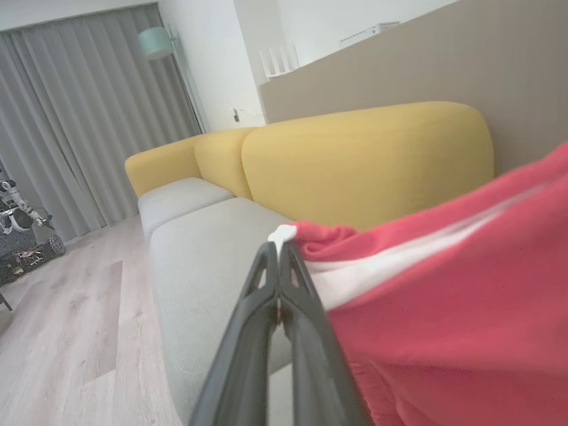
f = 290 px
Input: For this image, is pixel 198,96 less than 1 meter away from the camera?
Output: no
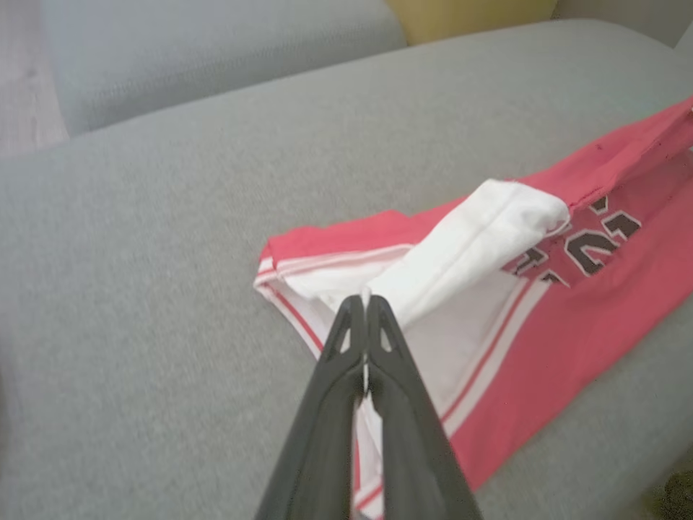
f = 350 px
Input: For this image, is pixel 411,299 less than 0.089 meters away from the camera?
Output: no
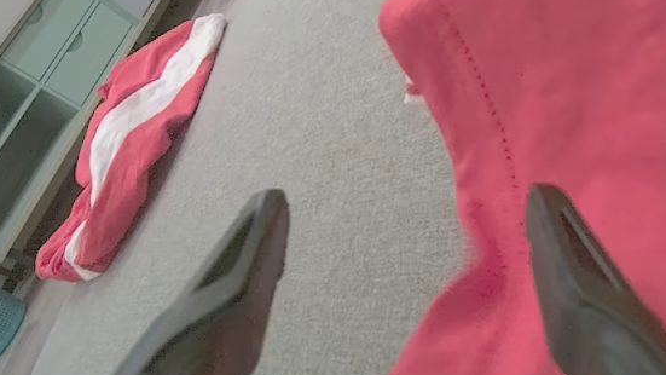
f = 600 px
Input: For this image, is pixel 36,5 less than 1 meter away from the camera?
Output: no
